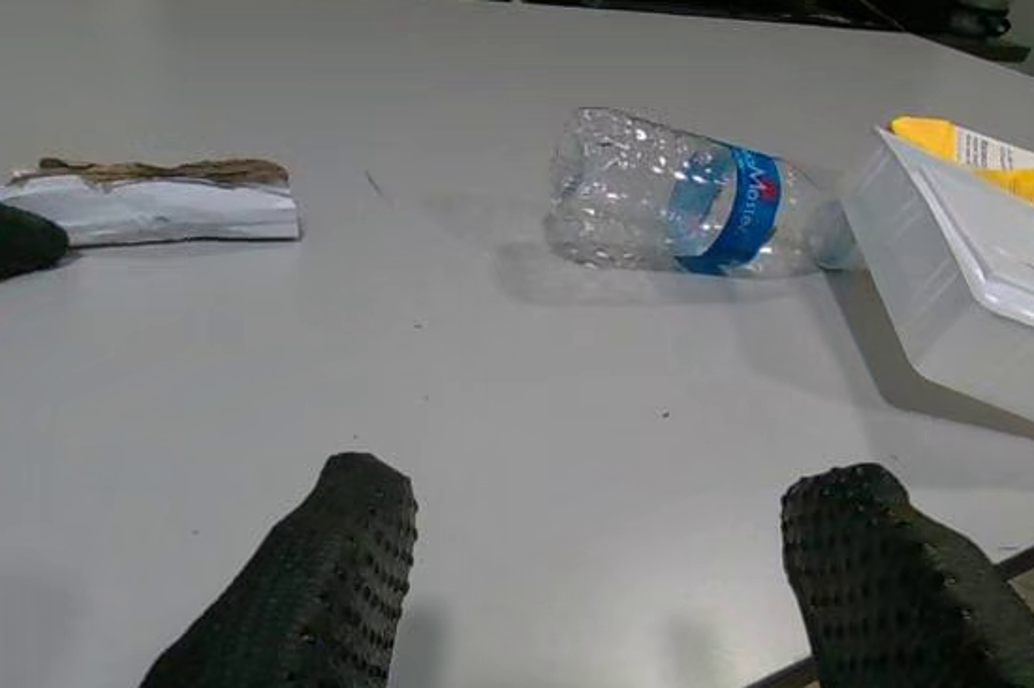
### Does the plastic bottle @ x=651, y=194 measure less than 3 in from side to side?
Yes.

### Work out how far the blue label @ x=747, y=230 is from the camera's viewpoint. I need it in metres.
0.314

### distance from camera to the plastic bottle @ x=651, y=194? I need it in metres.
0.305

